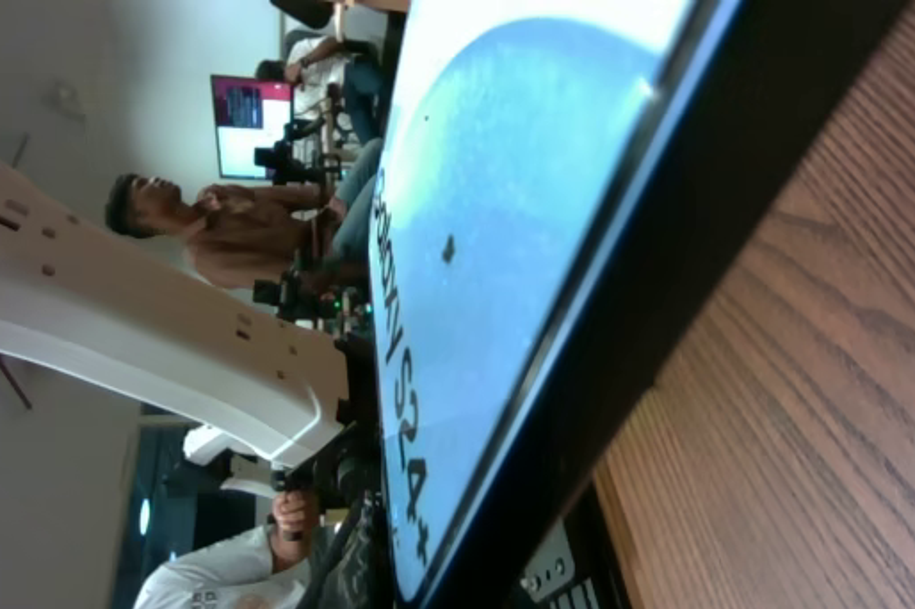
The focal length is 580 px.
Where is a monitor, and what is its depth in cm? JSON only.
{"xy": [250, 100], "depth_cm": 239.9}
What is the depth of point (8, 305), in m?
0.216
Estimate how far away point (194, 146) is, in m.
3.414
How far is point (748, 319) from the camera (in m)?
0.230
